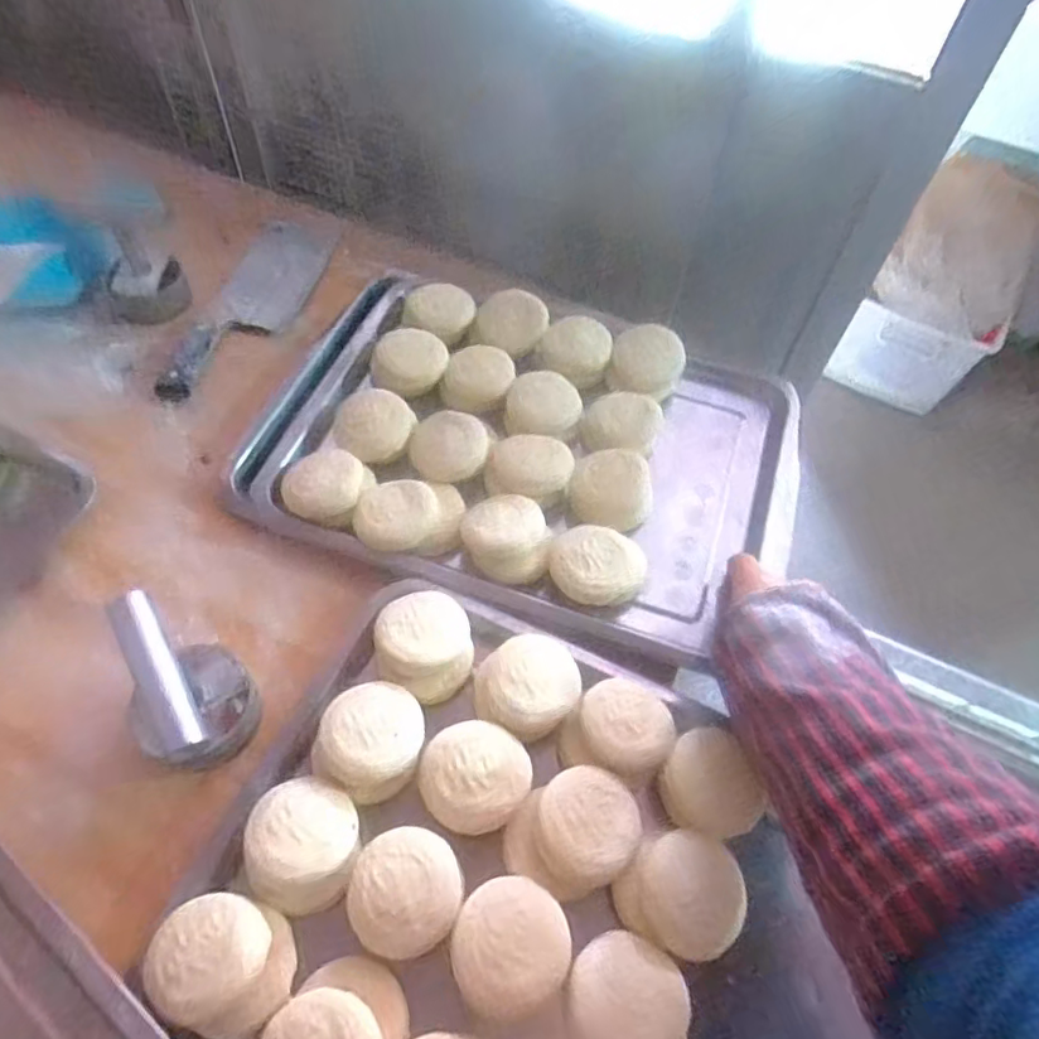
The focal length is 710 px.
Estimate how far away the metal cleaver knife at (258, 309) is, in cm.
73.8
